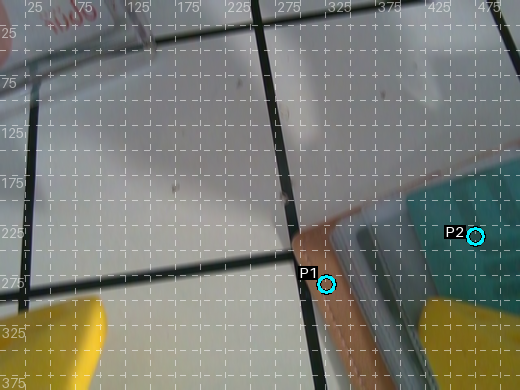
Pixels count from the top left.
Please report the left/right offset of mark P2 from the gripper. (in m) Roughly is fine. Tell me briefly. Looks like 0.07 m right.
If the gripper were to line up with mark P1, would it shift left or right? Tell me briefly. The answer is right.
